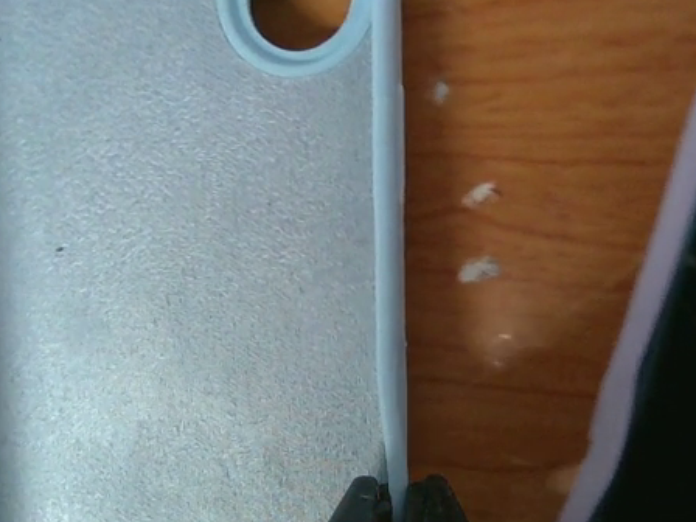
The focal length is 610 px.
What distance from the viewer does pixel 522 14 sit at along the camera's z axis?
0.083 meters

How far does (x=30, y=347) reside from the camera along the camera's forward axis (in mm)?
112

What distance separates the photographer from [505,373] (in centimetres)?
9.1

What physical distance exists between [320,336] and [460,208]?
29 mm

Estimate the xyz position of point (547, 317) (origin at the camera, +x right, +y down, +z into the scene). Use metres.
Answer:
(0.029, 0.008, 0.086)

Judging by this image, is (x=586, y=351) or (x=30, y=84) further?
(x=30, y=84)

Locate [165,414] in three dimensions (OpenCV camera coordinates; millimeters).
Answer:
(-30, 25, 102)

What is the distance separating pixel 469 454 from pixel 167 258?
5.8 centimetres

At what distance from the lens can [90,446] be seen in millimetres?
110

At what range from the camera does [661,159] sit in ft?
0.245

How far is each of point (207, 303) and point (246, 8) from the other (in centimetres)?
4.5

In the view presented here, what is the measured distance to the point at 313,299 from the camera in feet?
0.304

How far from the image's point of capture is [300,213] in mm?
93

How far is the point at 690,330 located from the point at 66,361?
0.099 metres

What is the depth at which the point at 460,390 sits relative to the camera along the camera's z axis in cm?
9.6

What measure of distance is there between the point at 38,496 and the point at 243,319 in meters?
0.061

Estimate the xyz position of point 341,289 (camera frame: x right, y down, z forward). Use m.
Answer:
(-0.001, 0.004, 0.092)

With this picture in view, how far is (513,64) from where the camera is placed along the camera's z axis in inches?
3.33

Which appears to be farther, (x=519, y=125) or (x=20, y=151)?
(x=20, y=151)
